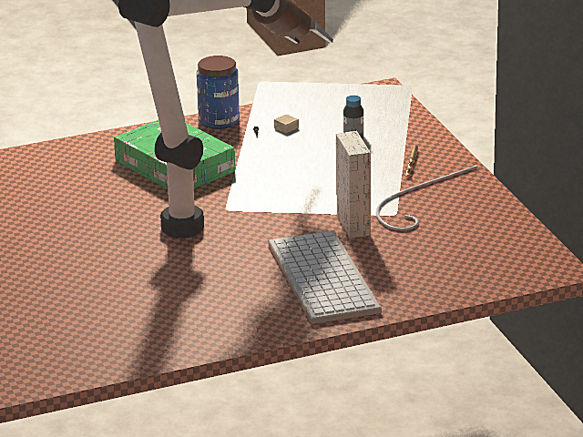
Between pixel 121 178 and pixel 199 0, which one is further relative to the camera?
pixel 121 178

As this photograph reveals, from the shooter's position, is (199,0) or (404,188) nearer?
(199,0)

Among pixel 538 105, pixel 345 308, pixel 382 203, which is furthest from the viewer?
pixel 538 105

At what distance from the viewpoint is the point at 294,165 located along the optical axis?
180.77 inches

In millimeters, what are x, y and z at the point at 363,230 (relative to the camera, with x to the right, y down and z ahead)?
(137, 23, 4320)

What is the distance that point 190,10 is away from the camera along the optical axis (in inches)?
163.38

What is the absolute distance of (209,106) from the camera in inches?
185.65

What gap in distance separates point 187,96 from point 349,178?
2249 millimetres

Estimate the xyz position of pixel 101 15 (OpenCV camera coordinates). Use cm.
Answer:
(-58.0, -61.9, 697.3)

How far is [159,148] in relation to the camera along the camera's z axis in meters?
4.273

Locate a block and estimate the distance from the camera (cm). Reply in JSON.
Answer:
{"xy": [286, 123], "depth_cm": 471.3}

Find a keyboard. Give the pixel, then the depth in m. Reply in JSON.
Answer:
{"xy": [323, 277], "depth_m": 4.162}

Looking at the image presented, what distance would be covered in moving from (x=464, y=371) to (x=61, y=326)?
1.369 m

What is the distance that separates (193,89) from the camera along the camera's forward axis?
649.7 centimetres

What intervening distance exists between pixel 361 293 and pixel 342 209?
0.948ft

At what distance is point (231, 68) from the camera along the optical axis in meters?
4.691

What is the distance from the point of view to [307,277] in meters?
4.163

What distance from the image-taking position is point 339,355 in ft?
17.162

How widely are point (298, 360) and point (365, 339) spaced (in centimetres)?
118.9
